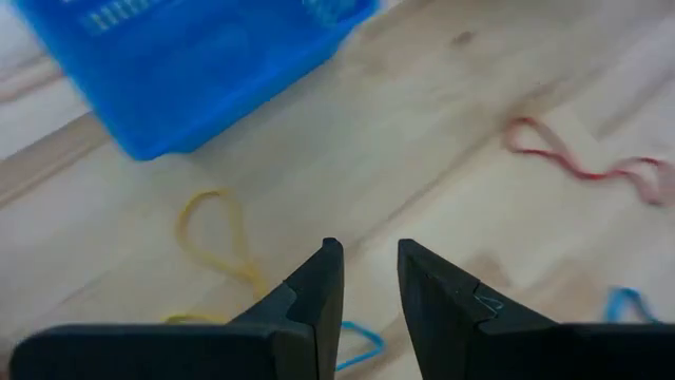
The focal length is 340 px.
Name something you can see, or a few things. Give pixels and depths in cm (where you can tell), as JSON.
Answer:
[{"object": "yellow band", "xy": [216, 227]}, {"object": "blue band", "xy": [353, 343]}, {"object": "blue basket", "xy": [200, 74], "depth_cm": 21.9}]

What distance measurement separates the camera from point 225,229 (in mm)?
212

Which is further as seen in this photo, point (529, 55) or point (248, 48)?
point (529, 55)

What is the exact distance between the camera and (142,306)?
200 mm

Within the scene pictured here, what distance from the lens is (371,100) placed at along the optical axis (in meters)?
0.237

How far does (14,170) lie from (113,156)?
53 mm

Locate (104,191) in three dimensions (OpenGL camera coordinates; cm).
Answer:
(-14.1, 0.1, -20.3)

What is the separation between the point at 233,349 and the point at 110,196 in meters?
0.211

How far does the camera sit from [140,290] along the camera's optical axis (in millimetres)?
200

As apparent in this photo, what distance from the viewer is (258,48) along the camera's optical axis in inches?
8.95

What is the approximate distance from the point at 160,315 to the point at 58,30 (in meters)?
0.163

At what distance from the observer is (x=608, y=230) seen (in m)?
0.256

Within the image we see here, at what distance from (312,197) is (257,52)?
0.104m

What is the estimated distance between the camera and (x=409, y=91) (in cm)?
24.3

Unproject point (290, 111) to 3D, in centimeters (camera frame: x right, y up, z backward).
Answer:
(-3.3, 5.4, -22.7)

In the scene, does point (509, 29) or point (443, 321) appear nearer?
point (443, 321)

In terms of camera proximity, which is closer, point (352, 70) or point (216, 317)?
point (216, 317)

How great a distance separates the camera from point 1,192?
0.195 metres
